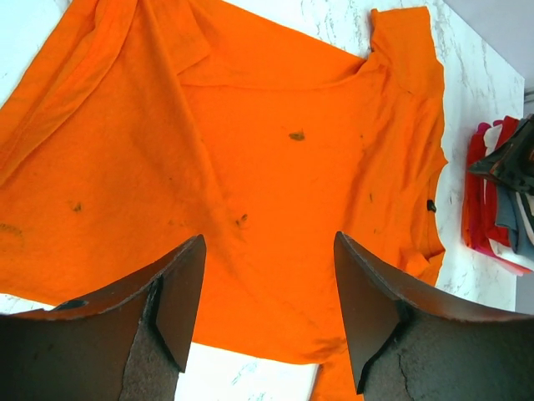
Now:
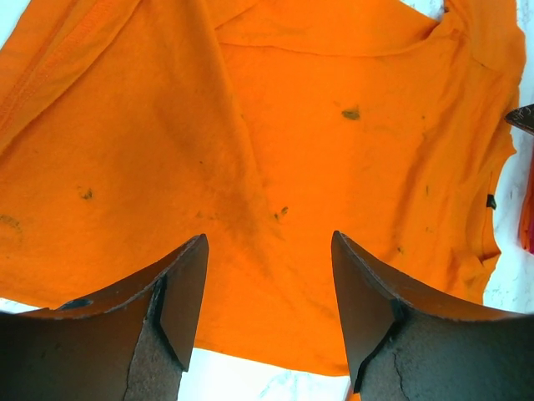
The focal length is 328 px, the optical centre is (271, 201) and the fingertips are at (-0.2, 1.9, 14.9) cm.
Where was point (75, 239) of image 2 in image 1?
[67, 245]
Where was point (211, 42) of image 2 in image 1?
[175, 84]
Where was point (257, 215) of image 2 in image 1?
[219, 221]
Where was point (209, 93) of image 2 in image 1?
[174, 123]
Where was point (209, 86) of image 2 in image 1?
[174, 118]
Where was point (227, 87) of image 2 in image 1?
[189, 118]
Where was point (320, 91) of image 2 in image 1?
[269, 118]
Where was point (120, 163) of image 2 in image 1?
[104, 181]
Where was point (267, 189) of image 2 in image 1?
[228, 199]
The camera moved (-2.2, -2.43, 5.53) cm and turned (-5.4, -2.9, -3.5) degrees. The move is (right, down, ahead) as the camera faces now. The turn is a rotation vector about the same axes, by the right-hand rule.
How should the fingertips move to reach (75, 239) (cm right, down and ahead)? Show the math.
Match in image 1: (67, 245)
Lens distortion: small
Corrected for the turn = (67, 245) rotated by (5.4, 2.9, 3.5) degrees = (89, 201)
Shift in y = 201 - 239 = -38 px
Pixels from centre = 201 - 201 = 0 px
Depth = (focal length * move down - pixels from centre * move ahead) / shift = (328 * (-2.43) - 0 * 5.53) / (-38) = (-797.04 - 0) / (-38) = -797.04 / (-38) = 21.0 cm
Right of the camera ≈ -12.7 cm
Down from the camera ≈ 2.5 cm
From the fingertips = (right, down, depth) - fingertips = (-12.7, 2.5, 21.0) - (-0.2, 1.9, 14.9) = (-12.5, 0.6, 6.1) cm
Between the fingers? no
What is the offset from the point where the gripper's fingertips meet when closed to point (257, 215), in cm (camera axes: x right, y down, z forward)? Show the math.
Match in image 1: (219, 221)
Lens distortion: small
Corrected for the turn = (219, 221) rotated by (5.4, 2.9, 3.5) degrees = (236, 187)
Shift in y = 187 - 215 = -28 px
Pixels from centre = 187 - 201 = -14 px
Depth = (focal length * move down - pixels from centre * move ahead) / shift = (328 * (-2.43) - (-14) * 5.53) / (-28) = (-797.04 - (-77.42)) / (-28) = -719.62 / (-28) = 25.7 cm
Right of the camera = (x - centre x) * depth / focal length = (257 - 271) * 25.7 / 328 = -1.1 cm
Down from the camera = (y - centre y) * depth / focal length = (215 - 201) * 25.7 / 328 = 1.1 cm
From the fingertips = (right, down, depth) - fingertips = (-1.1, 1.1, 25.7) - (-0.2, 1.9, 14.9) = (-0.9, -0.8, 10.8) cm
Between the fingers? no
